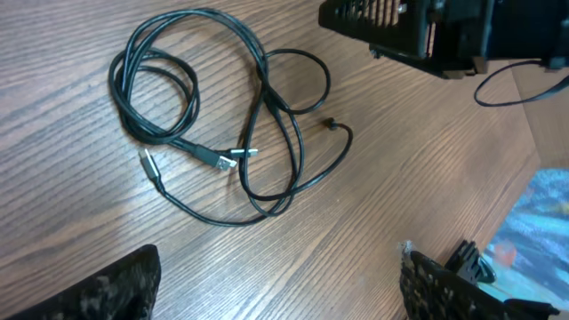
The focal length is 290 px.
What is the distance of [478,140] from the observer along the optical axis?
0.587 m

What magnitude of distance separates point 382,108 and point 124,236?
0.384 m

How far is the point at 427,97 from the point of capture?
1.675 ft

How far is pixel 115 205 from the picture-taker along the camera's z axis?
10.35 inches

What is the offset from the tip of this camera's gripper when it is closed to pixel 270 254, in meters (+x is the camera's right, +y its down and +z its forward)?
(-0.016, 0.076, 0.242)

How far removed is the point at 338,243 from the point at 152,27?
33.5cm

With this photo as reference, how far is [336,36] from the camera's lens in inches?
16.27

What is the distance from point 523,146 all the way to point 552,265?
442 mm

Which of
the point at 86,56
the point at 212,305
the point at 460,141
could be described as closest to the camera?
the point at 86,56

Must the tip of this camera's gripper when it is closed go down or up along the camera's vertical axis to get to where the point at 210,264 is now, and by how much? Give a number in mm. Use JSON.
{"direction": "down", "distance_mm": 75}

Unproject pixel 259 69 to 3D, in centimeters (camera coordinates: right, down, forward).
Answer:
(-3.1, -10.7, 34.0)

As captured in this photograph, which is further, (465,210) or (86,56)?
(465,210)

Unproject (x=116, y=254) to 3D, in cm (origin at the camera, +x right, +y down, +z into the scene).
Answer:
(-15.3, 8.6, 26.1)

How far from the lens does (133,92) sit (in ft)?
0.910

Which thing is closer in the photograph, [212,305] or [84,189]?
[84,189]

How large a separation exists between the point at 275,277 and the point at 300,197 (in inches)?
3.91

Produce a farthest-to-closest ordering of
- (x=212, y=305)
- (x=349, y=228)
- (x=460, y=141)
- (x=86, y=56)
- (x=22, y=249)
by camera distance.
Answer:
(x=460, y=141), (x=349, y=228), (x=212, y=305), (x=86, y=56), (x=22, y=249)

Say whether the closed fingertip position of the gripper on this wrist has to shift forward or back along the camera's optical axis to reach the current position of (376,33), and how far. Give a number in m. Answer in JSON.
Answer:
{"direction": "forward", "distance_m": 0.088}

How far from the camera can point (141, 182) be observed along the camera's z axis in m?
0.275

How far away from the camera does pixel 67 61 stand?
0.829 feet

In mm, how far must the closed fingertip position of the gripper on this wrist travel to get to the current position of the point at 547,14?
198

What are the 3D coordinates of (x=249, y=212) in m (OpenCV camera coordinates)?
(-0.041, 0.059, 0.328)

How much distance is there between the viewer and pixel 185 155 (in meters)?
0.298

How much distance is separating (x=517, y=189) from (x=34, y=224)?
0.849 metres

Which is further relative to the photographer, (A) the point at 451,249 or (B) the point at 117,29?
(A) the point at 451,249

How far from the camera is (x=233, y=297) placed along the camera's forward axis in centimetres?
31.2

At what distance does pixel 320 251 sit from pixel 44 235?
0.286 m
